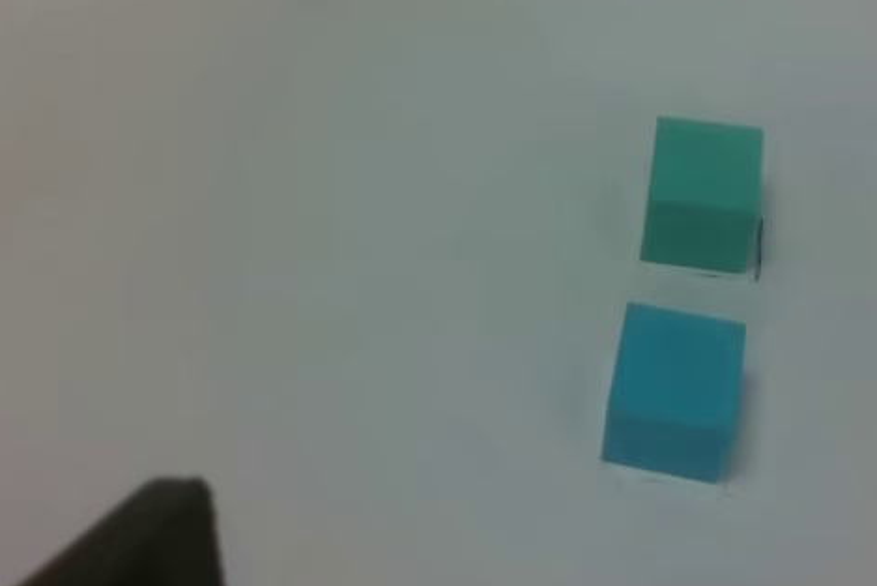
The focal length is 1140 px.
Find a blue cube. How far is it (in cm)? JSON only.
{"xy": [677, 388], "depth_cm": 35.9}
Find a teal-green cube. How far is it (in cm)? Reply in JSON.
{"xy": [704, 195], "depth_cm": 40.9}
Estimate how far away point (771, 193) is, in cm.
45.7
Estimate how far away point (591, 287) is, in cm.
42.6
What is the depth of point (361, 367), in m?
0.401
